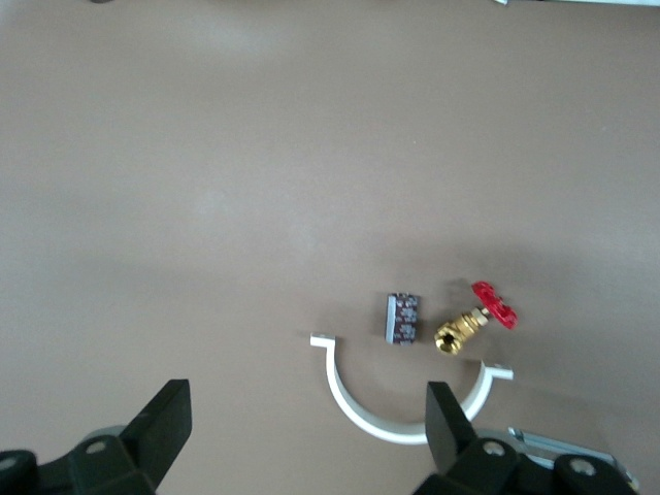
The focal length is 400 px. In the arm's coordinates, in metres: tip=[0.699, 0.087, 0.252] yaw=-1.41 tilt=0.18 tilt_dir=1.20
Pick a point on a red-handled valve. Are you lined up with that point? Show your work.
Red-handled valve: at (455, 332)
Where the gripper would land: (362, 311)
Error right in the picture ≈ 0.089 m
Error up in the picture ≈ -0.014 m
Picture right, in the arm's axes = (cos(yaw), sin(yaw)) = (cos(-1.41), sin(-1.41)) = (0.160, -0.987)
Picture up, in the arm's axes = (-sin(yaw), cos(yaw)) = (0.987, 0.160)
Move = error right × picture right + error up × picture up = 0.089 × (0.160, -0.987) + (-0.014) × (0.987, 0.160) = (0.000, -0.090) m
New position = tip + move = (0.699, 0.087) + (0.000, -0.090) = (0.699, -0.003) m
Distance to move = √(0.000² + (-0.090)²) = 0.090 m
Lined up (within 0.02 m)? 0.090 ≥ 0.02, so no
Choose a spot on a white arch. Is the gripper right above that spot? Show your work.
White arch: at (406, 433)
Where the gripper would land: (362, 311)
Error right in the picture ≈ 0.043 m
Error up in the picture ≈ -0.121 m
Picture right, in the arm's axes = (cos(yaw), sin(yaw)) = (cos(-1.41), sin(-1.41)) = (0.160, -0.987)
Picture up, in the arm's axes = (-sin(yaw), cos(yaw)) = (0.987, 0.160)
Move = error right × picture right + error up × picture up = 0.043 × (0.160, -0.987) + (-0.121) × (0.987, 0.160) = (-0.113, -0.062) m
New position = tip + move = (0.699, 0.087) + (-0.113, -0.062) = (0.586, 0.025) m
Distance to move = √((-0.113)² + (-0.062)²) = 0.129 m
Lined up (within 0.02 m)? 0.129 ≥ 0.02, so no
